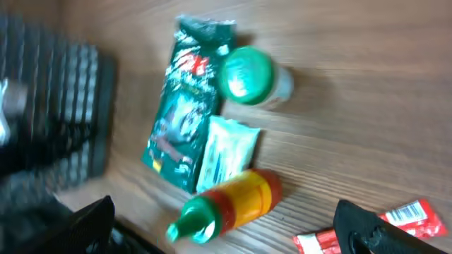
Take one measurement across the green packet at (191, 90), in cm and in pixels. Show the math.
Actual size ≈ 28.9 cm
Edge pixels: (168, 181), (209, 20)
Size in pixels = √((209 - 168)² + (181 - 20)²) = 166 px
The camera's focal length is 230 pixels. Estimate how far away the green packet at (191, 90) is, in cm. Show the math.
Distance from the camera = focal length × actual size / size in pixels = 230 × 28.9 / 166 = 40.0 cm
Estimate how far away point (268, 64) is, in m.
0.246
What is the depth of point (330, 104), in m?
0.286
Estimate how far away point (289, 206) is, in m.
0.312
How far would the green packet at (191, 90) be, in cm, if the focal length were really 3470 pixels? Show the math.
Distance from the camera = focal length × actual size / size in pixels = 3470 × 28.9 / 166 = 604.1 cm
